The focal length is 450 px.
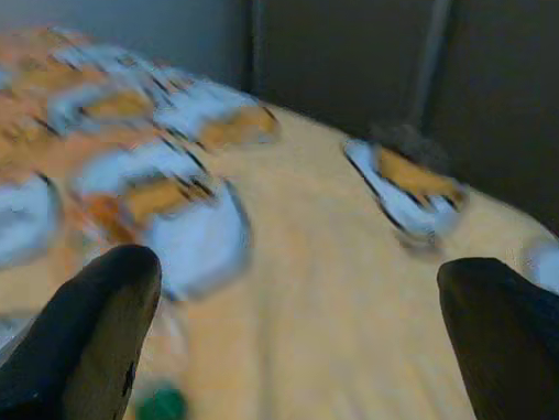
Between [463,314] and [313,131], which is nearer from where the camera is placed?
[463,314]

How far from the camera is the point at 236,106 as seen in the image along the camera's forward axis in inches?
21.88

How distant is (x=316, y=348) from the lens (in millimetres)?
273

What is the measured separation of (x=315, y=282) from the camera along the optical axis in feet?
1.039

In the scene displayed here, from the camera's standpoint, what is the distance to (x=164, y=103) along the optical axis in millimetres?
566

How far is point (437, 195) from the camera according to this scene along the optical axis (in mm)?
415

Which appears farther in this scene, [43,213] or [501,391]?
[43,213]

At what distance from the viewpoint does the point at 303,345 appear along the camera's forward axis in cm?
27.4

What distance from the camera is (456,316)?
0.097 meters

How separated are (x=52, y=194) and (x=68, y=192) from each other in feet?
0.047

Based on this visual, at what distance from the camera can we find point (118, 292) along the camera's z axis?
0.078m

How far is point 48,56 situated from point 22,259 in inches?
22.18

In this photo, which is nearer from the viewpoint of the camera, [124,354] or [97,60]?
[124,354]

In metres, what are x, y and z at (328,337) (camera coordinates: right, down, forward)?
(0.031, 0.081, 0.281)

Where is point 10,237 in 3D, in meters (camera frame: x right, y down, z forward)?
(-0.214, 0.022, 0.346)

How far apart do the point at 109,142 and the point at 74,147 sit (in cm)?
3.7

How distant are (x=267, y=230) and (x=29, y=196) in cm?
22.0

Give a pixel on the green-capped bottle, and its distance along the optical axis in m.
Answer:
[162, 408], 0.228 m
